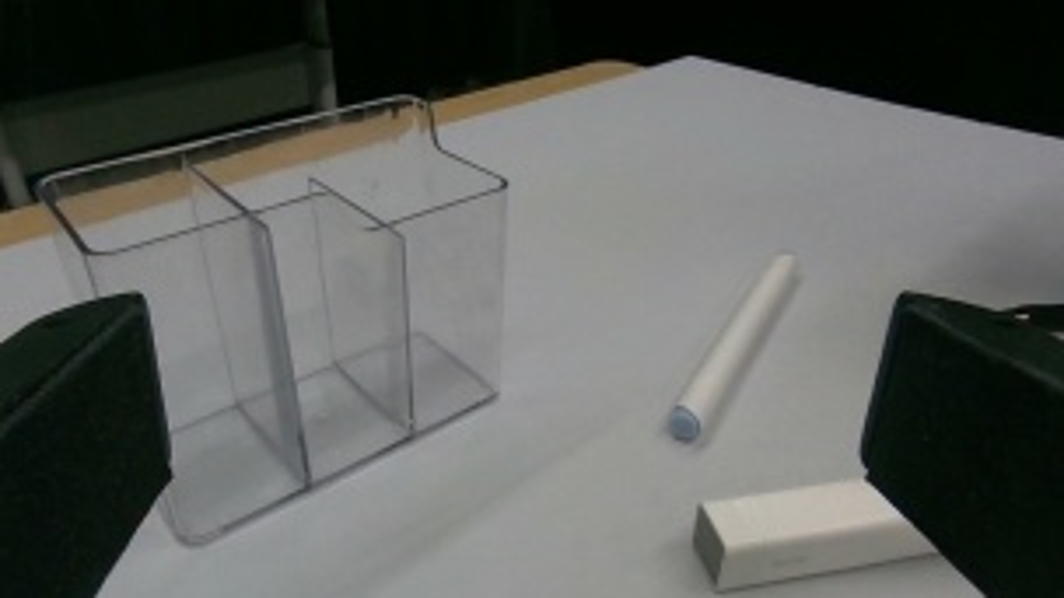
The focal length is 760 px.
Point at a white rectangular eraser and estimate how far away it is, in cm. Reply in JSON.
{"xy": [799, 533], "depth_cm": 21.2}
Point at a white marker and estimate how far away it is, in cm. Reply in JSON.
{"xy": [726, 358], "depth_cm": 29.5}
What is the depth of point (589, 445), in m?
0.272
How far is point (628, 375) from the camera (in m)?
0.307
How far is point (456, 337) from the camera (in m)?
0.261
